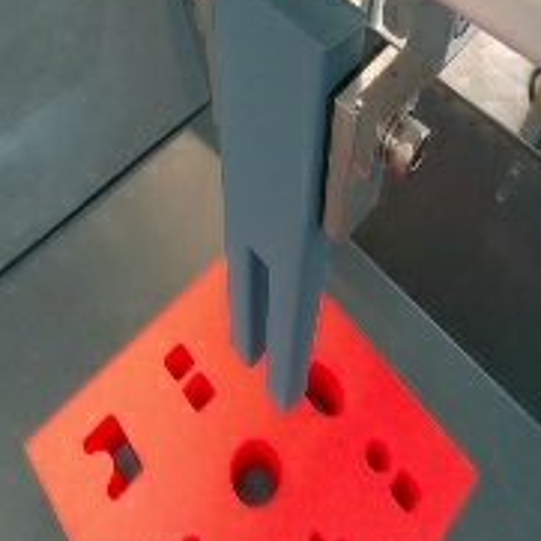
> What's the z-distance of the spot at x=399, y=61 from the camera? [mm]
105 millimeters.
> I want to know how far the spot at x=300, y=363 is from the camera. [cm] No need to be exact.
20 centimeters.
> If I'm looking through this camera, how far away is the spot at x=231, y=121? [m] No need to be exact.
0.14 meters.
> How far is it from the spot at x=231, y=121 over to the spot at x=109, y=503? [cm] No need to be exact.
25 centimeters.
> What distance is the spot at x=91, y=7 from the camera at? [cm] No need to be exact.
48 centimeters.
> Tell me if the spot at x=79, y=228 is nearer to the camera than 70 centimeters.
Yes.
